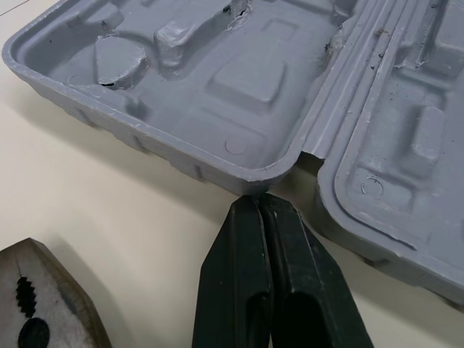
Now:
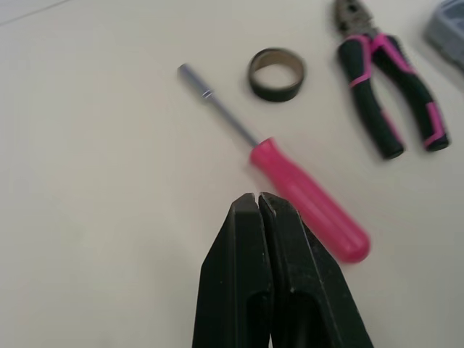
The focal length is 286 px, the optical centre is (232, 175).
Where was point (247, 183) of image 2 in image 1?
out of view
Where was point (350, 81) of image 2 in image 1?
out of view
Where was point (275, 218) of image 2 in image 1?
on the gripper
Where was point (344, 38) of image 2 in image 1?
out of view
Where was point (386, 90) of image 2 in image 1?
out of view
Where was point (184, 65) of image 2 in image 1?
out of view
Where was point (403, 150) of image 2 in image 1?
out of view
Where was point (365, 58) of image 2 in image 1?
out of view
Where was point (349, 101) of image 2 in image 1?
out of view
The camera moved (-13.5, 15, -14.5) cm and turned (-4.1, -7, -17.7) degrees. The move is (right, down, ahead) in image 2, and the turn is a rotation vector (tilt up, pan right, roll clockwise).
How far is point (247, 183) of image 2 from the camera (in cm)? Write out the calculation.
In image 1: out of view, so can't triangulate
Depth by eye ≈ 18.5 cm
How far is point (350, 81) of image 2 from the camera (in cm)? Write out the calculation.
In image 1: out of view, so can't triangulate
Depth by eye ≈ 20.2 cm
